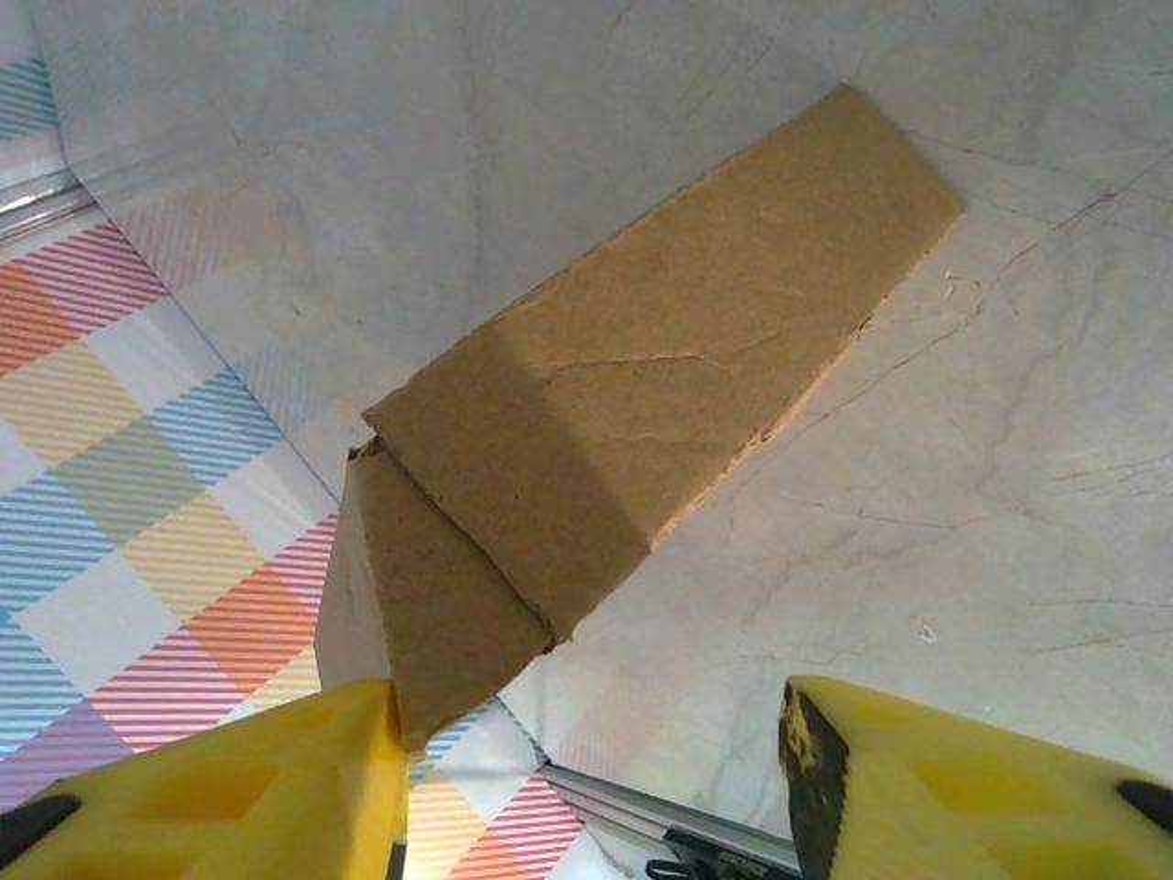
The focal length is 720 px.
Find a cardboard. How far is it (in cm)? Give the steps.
Location: (543, 453)
Endpoints: (511, 306), (701, 497)
Size in pixels = sqrt((701 - 511)^2 + (497 - 306)^2) = 269 px
True size: about 4.1 cm
Distance = focal length * true size / size in pixels = 720 * 4.1 / 269 = 11.0 cm
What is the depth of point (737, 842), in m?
0.491
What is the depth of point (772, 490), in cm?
26.3
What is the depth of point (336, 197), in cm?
34.7
